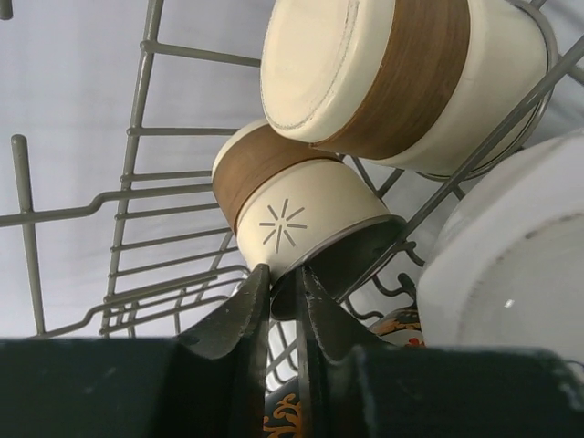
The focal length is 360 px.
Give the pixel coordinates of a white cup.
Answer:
[520,265]

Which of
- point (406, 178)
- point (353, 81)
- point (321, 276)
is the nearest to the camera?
point (353, 81)

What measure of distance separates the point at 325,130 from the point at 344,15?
0.032m

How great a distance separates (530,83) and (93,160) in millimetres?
229

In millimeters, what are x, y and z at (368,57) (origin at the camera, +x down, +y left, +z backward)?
(-44, -20, -95)

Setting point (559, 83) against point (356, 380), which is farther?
point (559, 83)

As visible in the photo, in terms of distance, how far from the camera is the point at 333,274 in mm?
178

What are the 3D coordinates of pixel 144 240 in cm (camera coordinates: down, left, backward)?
(1.2, 9.4, -22.6)

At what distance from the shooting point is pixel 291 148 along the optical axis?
0.545 ft

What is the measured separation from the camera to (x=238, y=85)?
0.230 m

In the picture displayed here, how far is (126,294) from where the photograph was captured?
262 millimetres

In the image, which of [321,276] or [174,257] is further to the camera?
[174,257]

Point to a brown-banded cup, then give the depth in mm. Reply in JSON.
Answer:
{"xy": [292, 214], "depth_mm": 147}

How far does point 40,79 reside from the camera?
174 millimetres

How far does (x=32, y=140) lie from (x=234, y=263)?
0.566 ft

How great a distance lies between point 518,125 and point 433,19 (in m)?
0.054

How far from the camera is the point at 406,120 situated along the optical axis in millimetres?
111

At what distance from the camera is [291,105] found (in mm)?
119

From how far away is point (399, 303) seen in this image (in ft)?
0.715
